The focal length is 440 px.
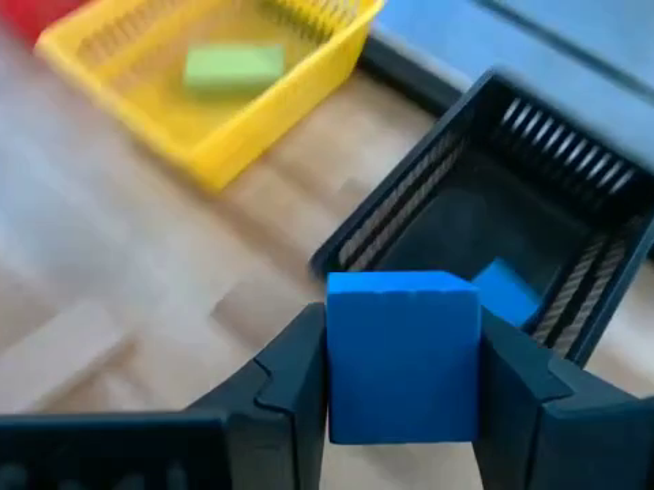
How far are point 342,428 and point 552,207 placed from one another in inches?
8.67

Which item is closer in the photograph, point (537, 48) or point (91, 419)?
point (91, 419)

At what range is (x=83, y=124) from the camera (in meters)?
0.277

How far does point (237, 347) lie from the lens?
223mm

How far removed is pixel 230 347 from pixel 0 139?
0.192 meters

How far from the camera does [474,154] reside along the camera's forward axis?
0.870 feet

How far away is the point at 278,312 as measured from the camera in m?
0.231

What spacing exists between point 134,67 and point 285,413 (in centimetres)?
26.8

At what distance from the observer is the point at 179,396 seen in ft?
0.699

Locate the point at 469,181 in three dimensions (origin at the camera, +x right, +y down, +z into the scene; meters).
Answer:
(0.086, -0.038, 0.262)

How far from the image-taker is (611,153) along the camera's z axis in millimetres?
215

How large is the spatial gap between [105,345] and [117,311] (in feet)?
0.075

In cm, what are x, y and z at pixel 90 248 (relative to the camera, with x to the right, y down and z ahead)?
(-12.8, 0.2, 24.3)

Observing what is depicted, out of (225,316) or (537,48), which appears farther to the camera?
(537,48)

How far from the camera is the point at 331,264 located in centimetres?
19.1

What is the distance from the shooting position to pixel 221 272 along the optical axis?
239mm

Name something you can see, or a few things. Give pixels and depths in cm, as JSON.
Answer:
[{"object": "small blue cube block", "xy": [402, 355], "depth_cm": 8.4}, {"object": "black slatted rectangular bin", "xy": [586, 204], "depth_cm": 24.0}]

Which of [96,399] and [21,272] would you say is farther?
[21,272]
